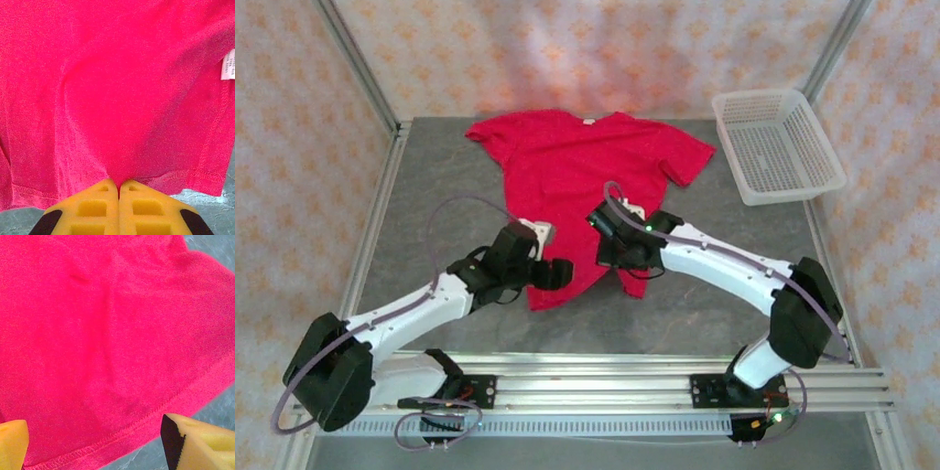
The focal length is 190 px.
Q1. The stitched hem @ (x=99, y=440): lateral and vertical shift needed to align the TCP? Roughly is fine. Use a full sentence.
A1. Along its own axes, the gripper should go toward the stitched hem @ (x=99, y=440) by 0 inches to the right and 3 inches down.

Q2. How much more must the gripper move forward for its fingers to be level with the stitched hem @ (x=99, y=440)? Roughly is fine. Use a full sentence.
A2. Only counting the approach direction, the stitched hem @ (x=99, y=440) is forward of the fingertip plane by 2 inches.

